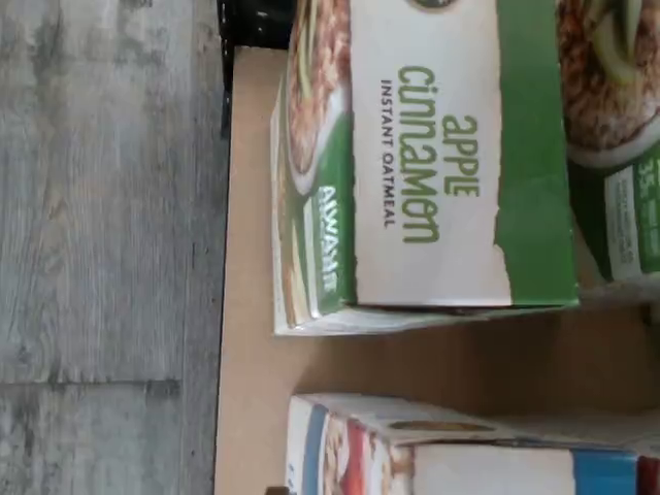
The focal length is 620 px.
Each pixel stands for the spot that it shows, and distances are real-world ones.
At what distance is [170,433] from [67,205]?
0.552 ft

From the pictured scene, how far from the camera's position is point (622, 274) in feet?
0.708

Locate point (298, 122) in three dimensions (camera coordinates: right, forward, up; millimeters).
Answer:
(-14, 220, 48)

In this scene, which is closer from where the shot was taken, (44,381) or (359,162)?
(359,162)

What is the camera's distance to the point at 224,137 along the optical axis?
1.436 ft

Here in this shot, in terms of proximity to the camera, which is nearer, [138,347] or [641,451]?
[641,451]

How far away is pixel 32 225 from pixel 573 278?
1.211 feet

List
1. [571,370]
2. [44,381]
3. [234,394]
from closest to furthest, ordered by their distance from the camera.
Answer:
[234,394] → [571,370] → [44,381]

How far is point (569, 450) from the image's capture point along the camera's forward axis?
0.159 metres

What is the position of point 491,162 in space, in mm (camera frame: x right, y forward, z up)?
(41, 168, 26)

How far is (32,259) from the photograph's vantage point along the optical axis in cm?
41.5

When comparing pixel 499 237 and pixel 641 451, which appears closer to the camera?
pixel 499 237

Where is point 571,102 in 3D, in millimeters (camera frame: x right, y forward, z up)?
(94, 254, 63)

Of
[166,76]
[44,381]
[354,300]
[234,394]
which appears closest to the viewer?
[354,300]

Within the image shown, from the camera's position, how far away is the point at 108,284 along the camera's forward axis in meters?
0.419

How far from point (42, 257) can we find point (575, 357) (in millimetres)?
346

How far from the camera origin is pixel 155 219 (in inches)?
16.98

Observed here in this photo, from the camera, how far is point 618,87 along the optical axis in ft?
0.732

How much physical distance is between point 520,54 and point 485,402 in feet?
0.770

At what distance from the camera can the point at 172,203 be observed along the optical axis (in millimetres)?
435

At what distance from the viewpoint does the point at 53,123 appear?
43.3 cm

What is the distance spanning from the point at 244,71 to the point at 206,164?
9.2cm

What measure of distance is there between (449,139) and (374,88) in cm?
2.4
